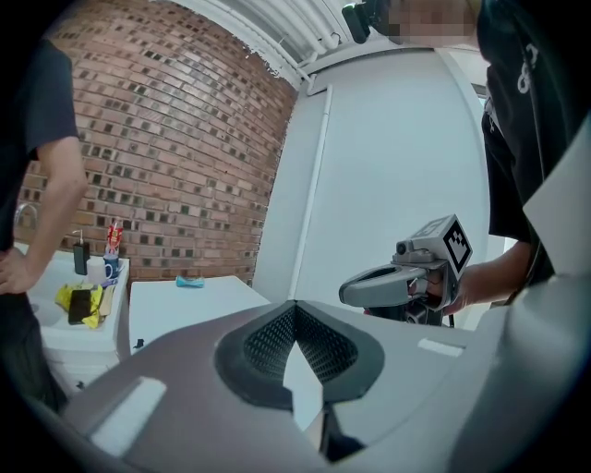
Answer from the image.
**Does the point at column 327, row 167 lie farther from the camera than the point at column 174, row 213?**
Yes.

**Quick one: depth of the point at column 201, row 161, in inches?**
About 25.5in.

**Looking at this photo, what's the depth of the point at column 202, row 234, in inches?**
About 29.3in.

